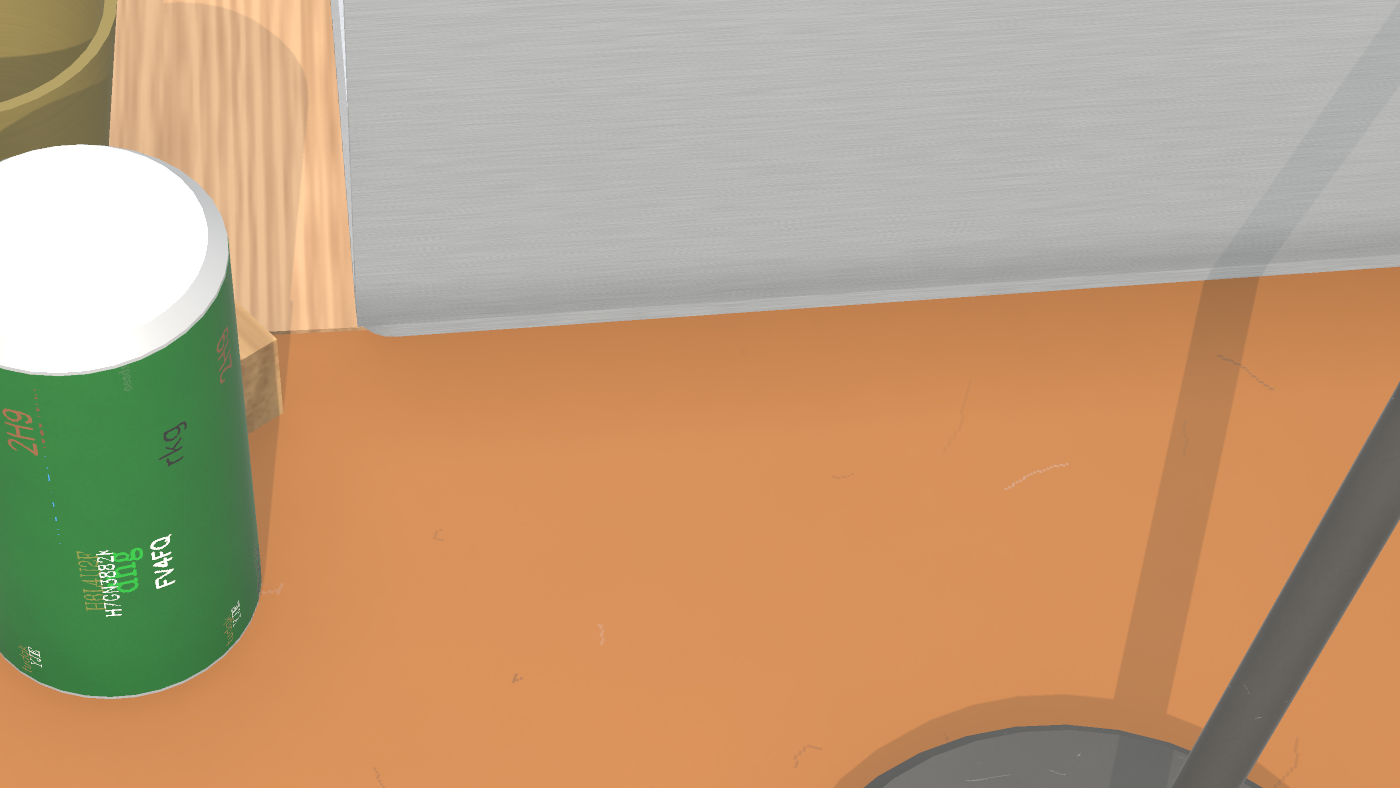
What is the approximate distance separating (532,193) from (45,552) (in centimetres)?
13.7

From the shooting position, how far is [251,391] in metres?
0.830

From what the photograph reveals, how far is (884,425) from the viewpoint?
0.849 meters

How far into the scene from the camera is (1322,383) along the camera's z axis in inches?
34.01

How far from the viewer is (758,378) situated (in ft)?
2.815

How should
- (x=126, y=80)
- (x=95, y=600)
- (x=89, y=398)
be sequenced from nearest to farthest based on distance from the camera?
1. (x=89, y=398)
2. (x=95, y=600)
3. (x=126, y=80)

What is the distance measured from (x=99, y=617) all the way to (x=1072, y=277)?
27.0cm

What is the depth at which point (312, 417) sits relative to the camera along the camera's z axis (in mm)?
844

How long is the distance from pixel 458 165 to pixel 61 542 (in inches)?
4.73

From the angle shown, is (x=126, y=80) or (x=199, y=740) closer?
(x=199, y=740)

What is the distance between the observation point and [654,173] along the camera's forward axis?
77.3 centimetres

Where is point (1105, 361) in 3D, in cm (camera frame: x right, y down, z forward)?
(10.3, -0.8, 86.6)

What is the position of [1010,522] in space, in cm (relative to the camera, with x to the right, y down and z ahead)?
(7.6, 3.1, 83.0)

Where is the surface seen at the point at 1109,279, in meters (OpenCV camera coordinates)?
(0.106, -0.030, 0.877)

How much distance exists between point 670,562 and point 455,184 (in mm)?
113

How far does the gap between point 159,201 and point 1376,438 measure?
0.272 m

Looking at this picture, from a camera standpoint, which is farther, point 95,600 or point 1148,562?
point 1148,562

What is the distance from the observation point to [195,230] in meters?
0.717

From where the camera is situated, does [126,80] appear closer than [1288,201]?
No

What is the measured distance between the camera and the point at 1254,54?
29.18 inches

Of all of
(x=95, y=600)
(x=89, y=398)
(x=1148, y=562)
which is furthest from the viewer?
(x=1148, y=562)

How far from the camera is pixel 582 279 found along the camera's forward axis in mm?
836

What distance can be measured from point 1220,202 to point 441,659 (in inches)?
8.66
